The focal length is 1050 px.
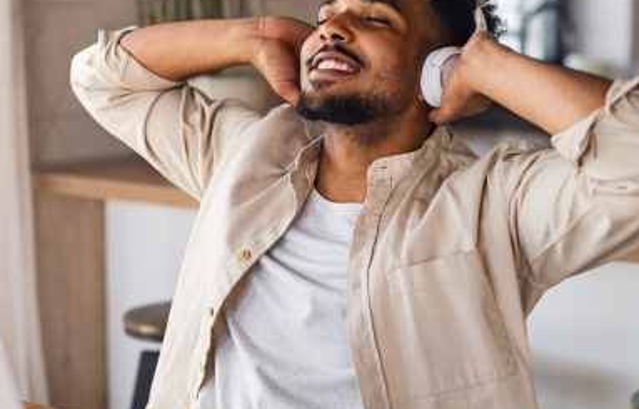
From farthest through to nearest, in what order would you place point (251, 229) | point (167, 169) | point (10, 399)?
point (167, 169) > point (251, 229) > point (10, 399)

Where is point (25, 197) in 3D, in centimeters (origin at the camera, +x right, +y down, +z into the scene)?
(-68, -2, 243)

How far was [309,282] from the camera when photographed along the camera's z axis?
1.41 metres

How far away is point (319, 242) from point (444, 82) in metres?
0.28

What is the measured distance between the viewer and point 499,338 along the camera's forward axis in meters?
1.33

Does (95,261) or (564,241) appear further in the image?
(95,261)

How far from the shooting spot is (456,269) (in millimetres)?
1328

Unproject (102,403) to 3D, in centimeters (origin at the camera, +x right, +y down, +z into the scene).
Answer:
(-55, 50, 269)

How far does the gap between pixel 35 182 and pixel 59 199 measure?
0.07m

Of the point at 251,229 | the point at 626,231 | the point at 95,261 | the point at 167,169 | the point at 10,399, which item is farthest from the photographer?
the point at 95,261

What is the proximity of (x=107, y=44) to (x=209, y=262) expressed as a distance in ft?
1.40

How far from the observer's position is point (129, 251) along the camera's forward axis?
8.43 feet

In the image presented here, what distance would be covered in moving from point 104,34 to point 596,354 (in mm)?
1039

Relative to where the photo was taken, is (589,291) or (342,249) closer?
(342,249)

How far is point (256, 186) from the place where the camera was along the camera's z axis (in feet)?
4.98

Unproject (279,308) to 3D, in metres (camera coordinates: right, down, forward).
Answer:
(-0.05, 0.14, 1.43)

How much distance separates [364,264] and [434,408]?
20 cm

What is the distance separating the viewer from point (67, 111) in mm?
2599

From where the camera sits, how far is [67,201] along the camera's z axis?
2548 mm

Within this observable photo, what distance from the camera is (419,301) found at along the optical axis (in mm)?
1334

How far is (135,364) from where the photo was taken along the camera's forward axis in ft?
8.54

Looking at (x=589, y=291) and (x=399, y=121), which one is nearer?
(x=399, y=121)

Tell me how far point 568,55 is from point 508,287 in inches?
119
